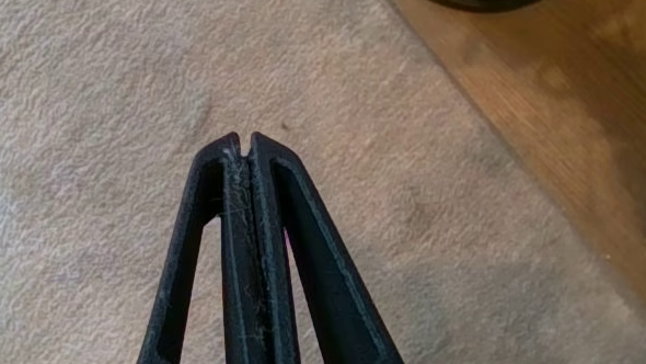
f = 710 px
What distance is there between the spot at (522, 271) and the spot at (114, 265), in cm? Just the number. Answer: 36.5
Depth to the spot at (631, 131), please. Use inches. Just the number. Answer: 28.2
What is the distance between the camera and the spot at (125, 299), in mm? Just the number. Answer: 612
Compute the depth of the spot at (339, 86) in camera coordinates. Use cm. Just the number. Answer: 66.0
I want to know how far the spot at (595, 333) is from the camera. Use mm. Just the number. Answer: 697
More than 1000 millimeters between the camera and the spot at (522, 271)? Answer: no
